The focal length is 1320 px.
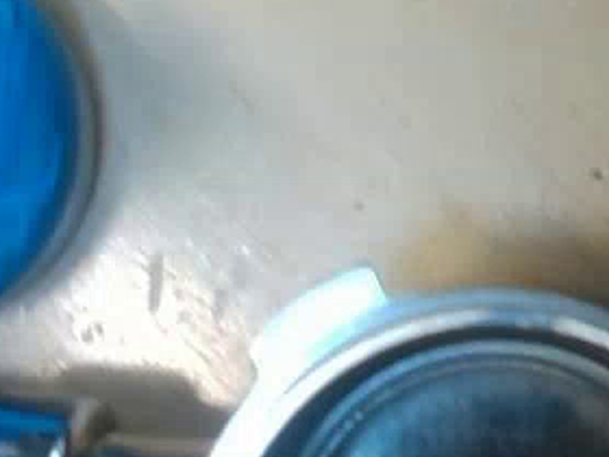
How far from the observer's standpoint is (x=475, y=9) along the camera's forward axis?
16.1 cm

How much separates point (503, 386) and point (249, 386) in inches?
1.70

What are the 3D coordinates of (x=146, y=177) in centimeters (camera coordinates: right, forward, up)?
(-2.0, 17.1, 0.6)

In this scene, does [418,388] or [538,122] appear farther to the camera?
[538,122]

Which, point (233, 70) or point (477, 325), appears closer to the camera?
point (477, 325)

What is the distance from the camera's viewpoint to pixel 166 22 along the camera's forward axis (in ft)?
0.556

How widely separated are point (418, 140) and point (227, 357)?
3.6 centimetres

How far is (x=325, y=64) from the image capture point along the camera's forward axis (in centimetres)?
16.5

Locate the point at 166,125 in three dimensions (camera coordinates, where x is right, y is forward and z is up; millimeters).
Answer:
(-17, 170, 13)

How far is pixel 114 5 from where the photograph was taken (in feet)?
0.561

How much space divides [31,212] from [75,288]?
0.052ft

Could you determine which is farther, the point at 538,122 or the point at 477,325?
the point at 538,122

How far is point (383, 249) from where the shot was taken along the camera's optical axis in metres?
0.164

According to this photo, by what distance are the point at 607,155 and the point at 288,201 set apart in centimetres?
4.0

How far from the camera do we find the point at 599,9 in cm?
15.7

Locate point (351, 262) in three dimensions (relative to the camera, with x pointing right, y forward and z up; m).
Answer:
(0.006, 0.165, -0.004)

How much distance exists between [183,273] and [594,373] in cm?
6.0

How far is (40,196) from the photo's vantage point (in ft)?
0.527

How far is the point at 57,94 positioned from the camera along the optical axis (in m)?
0.162

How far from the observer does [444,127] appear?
0.530ft

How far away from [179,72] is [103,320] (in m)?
0.033
